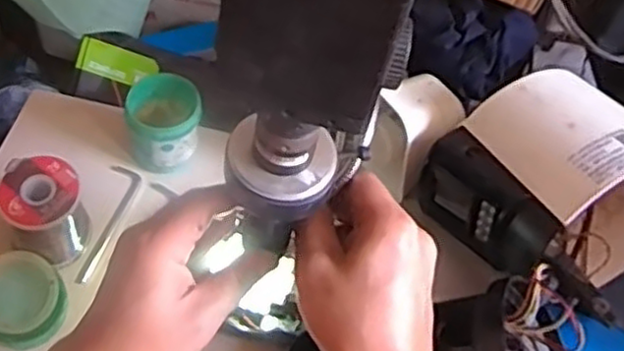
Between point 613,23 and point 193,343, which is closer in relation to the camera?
point 193,343

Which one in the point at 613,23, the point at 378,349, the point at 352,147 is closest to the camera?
the point at 378,349

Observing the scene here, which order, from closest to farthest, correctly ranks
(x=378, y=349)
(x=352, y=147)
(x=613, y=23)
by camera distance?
(x=378, y=349) → (x=352, y=147) → (x=613, y=23)

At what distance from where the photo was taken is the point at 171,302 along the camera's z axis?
38.5 centimetres

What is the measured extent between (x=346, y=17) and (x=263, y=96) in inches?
2.25

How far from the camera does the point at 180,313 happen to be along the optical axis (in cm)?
38.6

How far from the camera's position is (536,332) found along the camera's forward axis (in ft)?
1.722

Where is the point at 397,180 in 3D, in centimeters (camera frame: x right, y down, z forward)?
(6.4, 0.2, 57.3)

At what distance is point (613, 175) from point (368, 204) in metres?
0.167

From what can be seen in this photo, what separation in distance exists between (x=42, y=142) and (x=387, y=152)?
0.310 m

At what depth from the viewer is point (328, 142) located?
36.0cm

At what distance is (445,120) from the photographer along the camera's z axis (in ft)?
1.798

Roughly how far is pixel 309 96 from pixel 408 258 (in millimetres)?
136

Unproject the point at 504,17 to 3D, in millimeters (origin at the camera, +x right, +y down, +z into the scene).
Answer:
(278, -237, 1070)

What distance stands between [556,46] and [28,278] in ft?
3.012

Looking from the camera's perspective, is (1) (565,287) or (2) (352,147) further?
(1) (565,287)

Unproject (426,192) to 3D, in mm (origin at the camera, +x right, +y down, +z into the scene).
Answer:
(85, 11, 561)

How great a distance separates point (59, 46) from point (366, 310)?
38.63 inches

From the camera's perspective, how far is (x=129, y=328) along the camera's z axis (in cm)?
37.8

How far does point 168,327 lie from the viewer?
1.258 ft

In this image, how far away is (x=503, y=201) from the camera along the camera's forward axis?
1.657ft

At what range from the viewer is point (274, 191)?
1.141 ft

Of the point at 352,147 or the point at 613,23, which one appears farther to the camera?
the point at 613,23
